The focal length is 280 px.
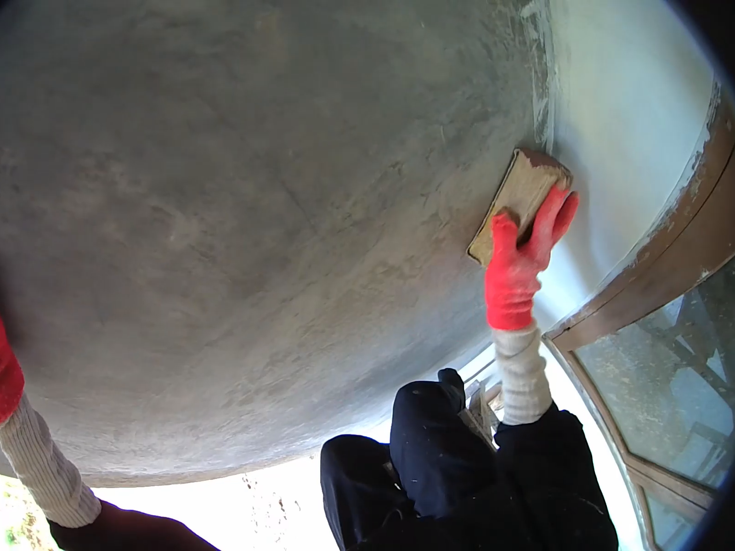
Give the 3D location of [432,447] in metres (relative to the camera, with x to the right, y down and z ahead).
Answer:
(0.124, 0.301, 0.423)

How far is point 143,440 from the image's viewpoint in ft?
0.817

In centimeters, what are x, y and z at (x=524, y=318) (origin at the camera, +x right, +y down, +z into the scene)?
(17.5, 4.6, 27.7)

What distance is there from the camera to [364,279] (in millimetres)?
243

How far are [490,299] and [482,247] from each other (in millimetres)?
58

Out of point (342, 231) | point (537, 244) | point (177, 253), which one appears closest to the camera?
point (177, 253)

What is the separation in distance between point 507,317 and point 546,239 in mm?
94

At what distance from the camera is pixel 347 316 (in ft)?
0.911

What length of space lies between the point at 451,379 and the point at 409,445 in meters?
0.530

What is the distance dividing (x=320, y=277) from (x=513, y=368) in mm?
251

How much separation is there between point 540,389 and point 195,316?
1.178 feet

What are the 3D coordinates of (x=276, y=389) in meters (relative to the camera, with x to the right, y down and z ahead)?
(-0.114, 0.147, 0.328)

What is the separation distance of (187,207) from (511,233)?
26.4 cm

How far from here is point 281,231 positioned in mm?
155

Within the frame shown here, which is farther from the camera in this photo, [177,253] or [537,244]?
[537,244]

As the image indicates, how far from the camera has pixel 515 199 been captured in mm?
246

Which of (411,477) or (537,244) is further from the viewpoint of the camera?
(411,477)

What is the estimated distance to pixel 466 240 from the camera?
0.300 meters

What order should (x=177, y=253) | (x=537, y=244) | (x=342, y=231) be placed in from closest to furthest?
(x=177, y=253) → (x=342, y=231) → (x=537, y=244)

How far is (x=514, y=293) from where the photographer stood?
0.265 metres

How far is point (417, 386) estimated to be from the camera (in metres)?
0.539

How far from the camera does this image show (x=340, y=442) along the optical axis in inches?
23.12
